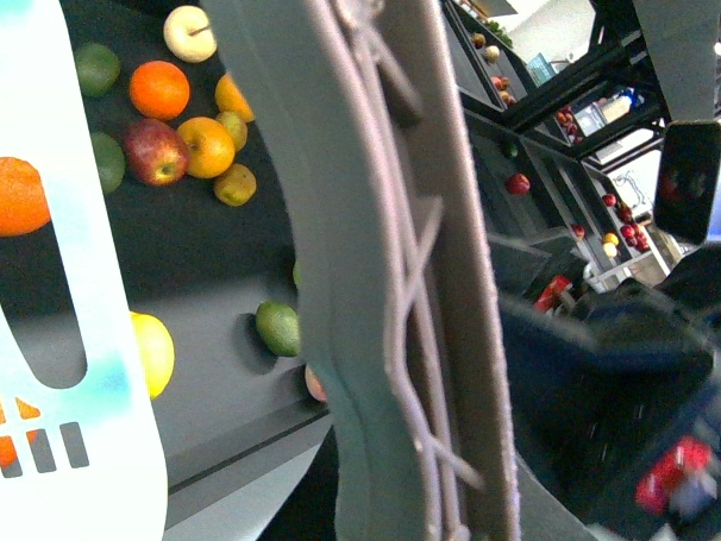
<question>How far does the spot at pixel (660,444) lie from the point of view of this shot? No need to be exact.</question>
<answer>about 14 centimeters</answer>
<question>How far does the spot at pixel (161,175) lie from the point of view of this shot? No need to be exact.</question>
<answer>about 57 centimeters</answer>
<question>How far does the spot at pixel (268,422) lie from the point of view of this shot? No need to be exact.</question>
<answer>about 58 centimeters</answer>
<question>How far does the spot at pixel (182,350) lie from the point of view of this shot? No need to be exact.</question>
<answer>about 54 centimeters</answer>
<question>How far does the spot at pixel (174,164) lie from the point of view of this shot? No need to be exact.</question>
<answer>about 57 centimeters</answer>
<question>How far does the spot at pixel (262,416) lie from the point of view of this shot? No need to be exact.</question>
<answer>about 57 centimeters</answer>
